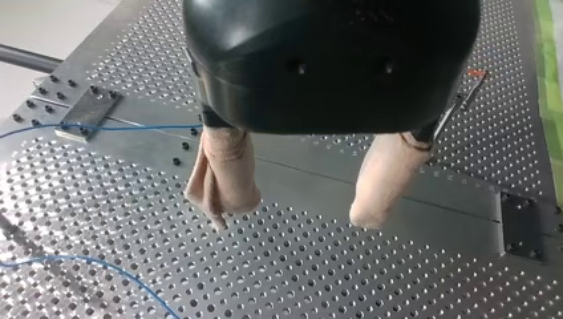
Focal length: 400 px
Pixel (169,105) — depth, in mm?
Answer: 621
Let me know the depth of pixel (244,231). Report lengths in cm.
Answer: 50.1
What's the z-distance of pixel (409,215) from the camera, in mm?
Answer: 538
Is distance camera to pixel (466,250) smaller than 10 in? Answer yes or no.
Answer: no
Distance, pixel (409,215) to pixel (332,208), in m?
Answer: 0.103
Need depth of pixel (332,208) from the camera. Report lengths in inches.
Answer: 21.1
